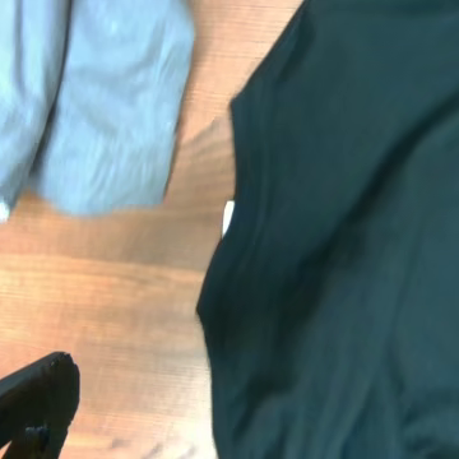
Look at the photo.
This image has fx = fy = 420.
Operator: how should the end effector move to reach the gray garment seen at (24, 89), relative to itself
Give it in cm.
Robot: 13.2 cm left, 4.4 cm up, 15.6 cm forward
